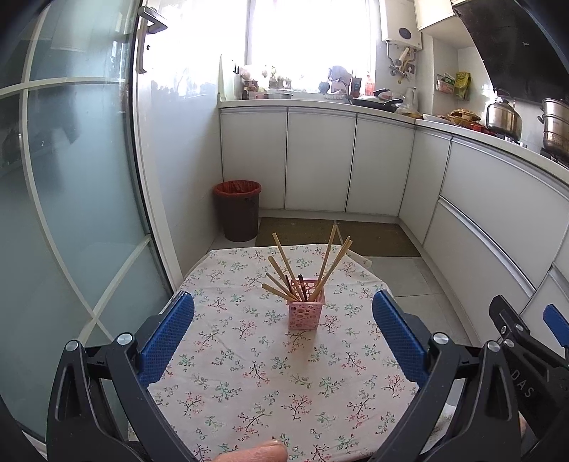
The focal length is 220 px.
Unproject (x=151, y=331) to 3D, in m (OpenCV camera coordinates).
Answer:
(-0.057, 0.042, 0.074)

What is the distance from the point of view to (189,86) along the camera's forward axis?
71.1 cm

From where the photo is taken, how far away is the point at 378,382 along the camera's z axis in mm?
343

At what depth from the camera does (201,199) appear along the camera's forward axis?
1035 millimetres

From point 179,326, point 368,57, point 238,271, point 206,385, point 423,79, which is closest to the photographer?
point 179,326

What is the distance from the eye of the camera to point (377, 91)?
3.910 feet

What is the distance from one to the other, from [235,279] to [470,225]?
0.951 meters

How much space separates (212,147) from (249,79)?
84.2 centimetres

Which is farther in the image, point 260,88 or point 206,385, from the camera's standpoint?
point 260,88

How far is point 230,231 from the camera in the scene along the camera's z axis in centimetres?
123.6

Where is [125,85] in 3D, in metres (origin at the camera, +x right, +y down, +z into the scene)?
(-0.323, -0.299, 0.277)

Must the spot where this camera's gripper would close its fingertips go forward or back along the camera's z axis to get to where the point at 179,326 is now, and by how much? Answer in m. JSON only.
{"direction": "back", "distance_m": 0.039}

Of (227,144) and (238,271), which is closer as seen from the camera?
(238,271)

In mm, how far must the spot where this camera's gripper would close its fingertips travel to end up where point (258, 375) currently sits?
352

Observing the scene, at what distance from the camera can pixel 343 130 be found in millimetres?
1153

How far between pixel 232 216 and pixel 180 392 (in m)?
0.949

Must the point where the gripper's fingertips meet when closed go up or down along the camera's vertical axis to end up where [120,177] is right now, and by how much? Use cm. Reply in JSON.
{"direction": "up", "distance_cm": 14.7}

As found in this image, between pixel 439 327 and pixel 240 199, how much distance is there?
3.737ft

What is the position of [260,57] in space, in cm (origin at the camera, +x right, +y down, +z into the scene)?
(-20.5, -148.3, 141.5)

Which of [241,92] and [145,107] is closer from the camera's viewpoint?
[145,107]

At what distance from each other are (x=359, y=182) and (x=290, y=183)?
1.446ft

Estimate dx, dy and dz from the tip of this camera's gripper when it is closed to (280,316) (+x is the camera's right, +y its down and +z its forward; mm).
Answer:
(-11, 170, 379)

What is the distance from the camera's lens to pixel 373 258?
1.150 m

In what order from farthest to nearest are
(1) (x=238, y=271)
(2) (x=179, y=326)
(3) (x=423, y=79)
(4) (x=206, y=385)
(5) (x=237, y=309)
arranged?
(3) (x=423, y=79), (1) (x=238, y=271), (5) (x=237, y=309), (4) (x=206, y=385), (2) (x=179, y=326)

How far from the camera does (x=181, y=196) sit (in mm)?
825

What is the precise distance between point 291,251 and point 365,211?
912 mm

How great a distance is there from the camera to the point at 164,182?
2.222 feet
